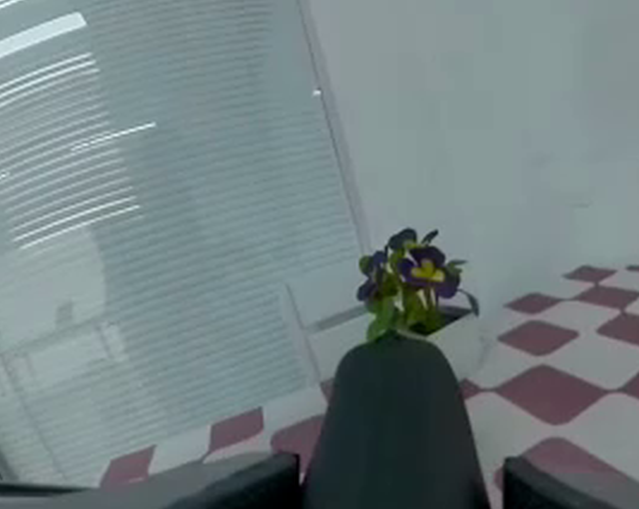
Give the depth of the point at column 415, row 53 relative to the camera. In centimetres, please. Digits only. 84.3
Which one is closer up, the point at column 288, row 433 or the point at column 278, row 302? point at column 288, row 433
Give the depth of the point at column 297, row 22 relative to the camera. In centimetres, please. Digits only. 82.1
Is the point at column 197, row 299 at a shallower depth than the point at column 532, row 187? No
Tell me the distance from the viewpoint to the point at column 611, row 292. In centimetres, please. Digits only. 38.3
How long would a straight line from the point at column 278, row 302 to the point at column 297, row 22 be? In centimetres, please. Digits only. 67.2
